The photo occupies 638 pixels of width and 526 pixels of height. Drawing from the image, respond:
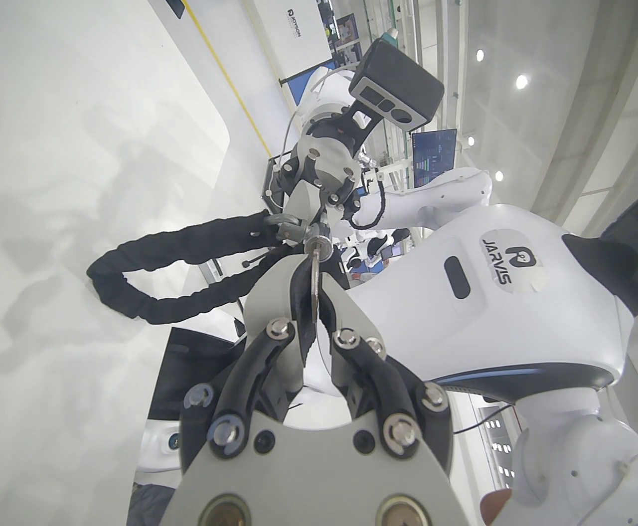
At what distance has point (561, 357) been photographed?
25.2 cm

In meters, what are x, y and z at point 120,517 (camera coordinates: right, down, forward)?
(-0.198, 0.246, 0.208)

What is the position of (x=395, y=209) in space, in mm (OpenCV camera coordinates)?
(168, -136, 500)

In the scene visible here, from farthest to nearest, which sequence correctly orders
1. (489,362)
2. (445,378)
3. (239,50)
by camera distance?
(239,50) > (445,378) > (489,362)

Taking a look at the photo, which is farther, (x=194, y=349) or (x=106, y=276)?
(x=194, y=349)

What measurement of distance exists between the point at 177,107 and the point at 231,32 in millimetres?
3150

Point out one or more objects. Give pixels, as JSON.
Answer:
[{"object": "key", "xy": [315, 270]}]

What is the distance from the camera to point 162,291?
332 millimetres

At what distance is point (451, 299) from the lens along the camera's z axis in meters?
0.332

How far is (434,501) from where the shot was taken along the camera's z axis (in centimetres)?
4.7

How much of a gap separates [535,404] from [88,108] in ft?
2.234

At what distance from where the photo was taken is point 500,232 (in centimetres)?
32.1

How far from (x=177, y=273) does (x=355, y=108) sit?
1.084ft

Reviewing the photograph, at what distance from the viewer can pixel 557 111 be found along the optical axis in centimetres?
312.1

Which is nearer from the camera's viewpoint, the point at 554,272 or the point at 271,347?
the point at 271,347

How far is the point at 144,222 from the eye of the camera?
0.327 m

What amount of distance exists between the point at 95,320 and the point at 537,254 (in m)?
0.525

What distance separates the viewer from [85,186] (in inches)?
10.18
